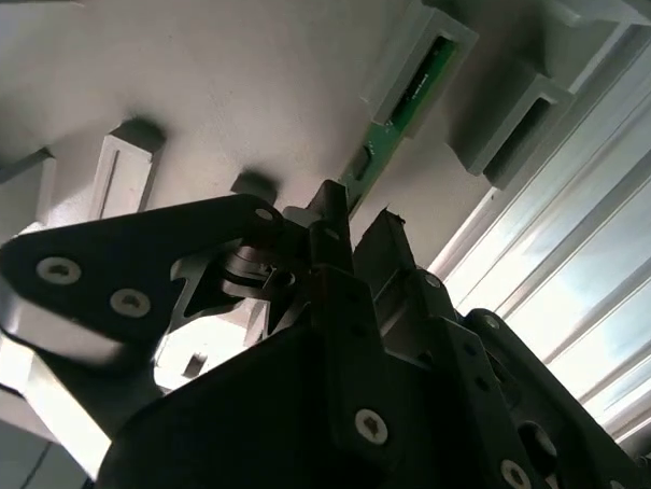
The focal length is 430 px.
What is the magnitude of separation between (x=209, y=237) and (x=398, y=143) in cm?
6.7

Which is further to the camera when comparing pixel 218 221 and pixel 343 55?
pixel 343 55

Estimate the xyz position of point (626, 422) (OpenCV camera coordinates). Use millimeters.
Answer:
(176, 104, 247)

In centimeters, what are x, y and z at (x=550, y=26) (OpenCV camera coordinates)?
(7.3, -7.1, 13.7)

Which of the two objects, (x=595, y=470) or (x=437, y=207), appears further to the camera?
(x=437, y=207)

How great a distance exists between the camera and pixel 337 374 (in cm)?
7.1

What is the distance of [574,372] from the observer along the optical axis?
0.226m

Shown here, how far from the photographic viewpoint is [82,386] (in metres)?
0.067

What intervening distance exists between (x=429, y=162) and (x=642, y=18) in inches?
2.92

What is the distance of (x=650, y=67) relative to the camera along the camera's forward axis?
0.478ft

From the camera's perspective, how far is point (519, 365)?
0.109 metres

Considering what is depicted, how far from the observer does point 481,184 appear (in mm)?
166

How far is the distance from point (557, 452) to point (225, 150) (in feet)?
0.457

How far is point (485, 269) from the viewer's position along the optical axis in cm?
19.4

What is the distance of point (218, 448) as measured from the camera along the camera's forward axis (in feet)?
0.198

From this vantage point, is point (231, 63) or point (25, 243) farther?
point (231, 63)

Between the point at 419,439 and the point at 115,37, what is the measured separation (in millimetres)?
152

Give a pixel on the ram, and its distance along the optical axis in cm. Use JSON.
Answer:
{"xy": [373, 156], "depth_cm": 14.3}
